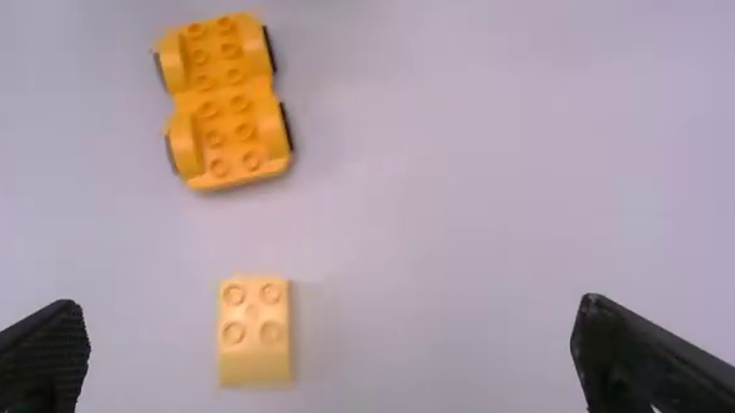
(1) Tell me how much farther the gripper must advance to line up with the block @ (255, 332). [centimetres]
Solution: 9.1
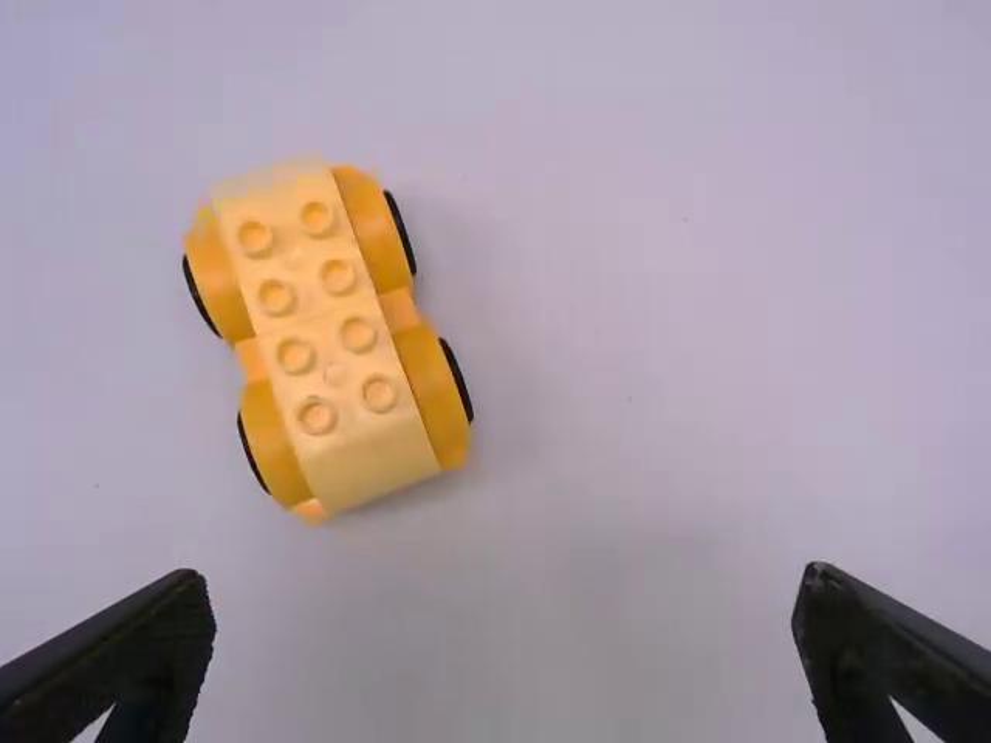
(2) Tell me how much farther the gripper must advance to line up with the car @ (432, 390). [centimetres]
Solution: 7.2
